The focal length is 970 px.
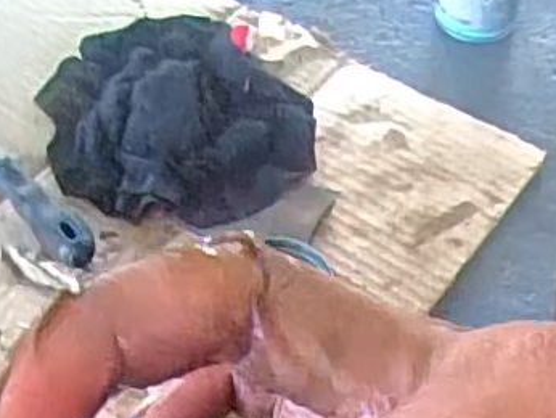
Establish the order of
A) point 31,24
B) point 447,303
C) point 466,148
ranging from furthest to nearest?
point 31,24
point 466,148
point 447,303

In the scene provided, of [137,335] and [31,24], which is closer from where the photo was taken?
[137,335]

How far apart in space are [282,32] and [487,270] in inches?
10.00

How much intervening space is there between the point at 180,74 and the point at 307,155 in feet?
0.356

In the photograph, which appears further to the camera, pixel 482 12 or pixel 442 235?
pixel 482 12

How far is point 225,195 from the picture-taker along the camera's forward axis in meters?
0.639

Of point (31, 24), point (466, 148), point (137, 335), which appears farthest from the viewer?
point (31, 24)

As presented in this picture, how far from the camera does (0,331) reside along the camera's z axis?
1.911ft

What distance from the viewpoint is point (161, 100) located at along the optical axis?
2.220ft

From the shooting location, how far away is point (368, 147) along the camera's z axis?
674mm

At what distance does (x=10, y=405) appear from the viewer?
0.143 m

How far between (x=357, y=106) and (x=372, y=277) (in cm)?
14.8

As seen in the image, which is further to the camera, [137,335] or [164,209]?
[164,209]

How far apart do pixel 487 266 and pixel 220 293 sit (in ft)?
1.576

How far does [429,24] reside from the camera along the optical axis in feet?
2.515

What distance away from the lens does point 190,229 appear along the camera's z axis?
629mm

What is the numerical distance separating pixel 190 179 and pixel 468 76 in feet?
0.773

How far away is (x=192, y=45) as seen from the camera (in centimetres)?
70.5

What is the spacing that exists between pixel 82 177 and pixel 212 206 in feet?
0.310

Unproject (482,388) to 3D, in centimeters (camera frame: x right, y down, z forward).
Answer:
(3.2, 2.8, 15.0)

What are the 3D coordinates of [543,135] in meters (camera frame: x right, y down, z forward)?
(0.190, -0.052, 0.684)

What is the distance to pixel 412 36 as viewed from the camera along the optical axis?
2.490 feet

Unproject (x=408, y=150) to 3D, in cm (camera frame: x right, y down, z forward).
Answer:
(9.1, -4.1, 67.1)
